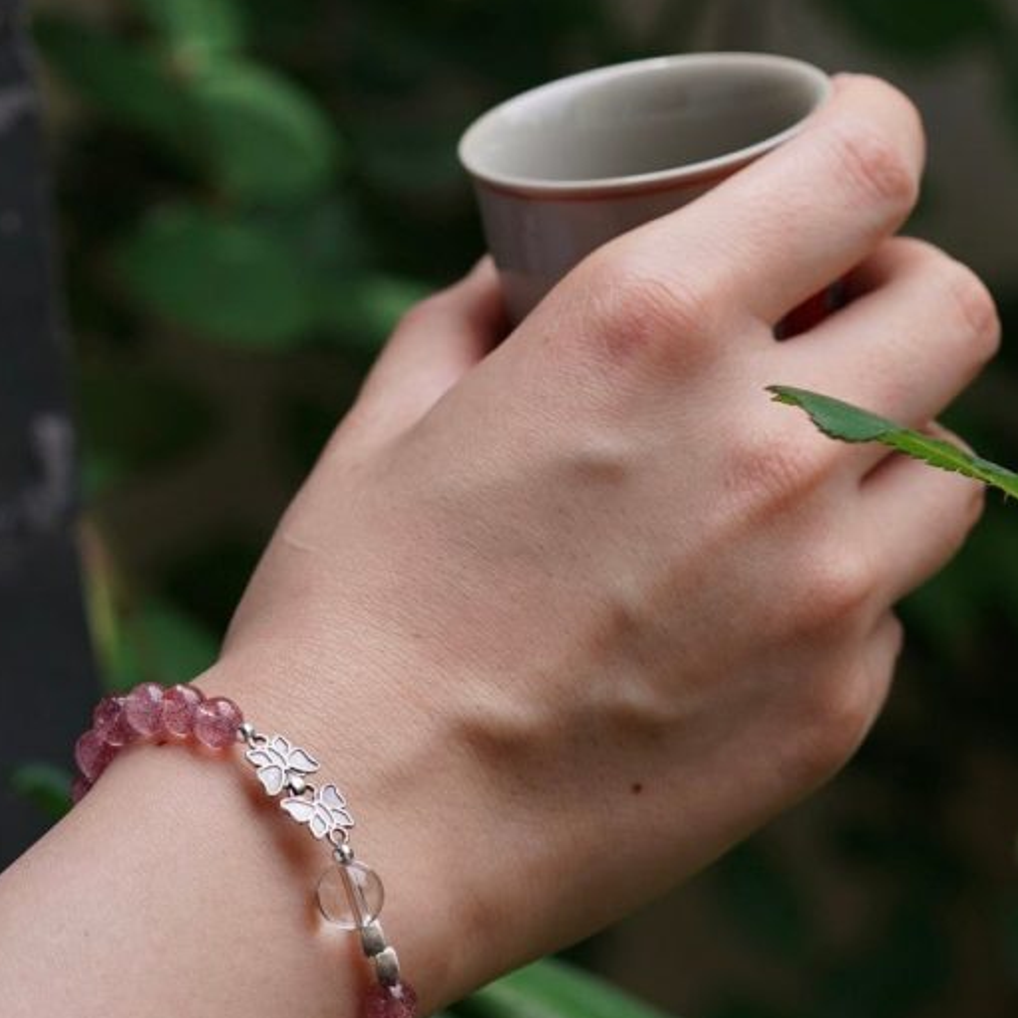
1. Which one is farther, camera-wise: the beaded bracelet at 331,895 or the ceramic teacup?
the ceramic teacup
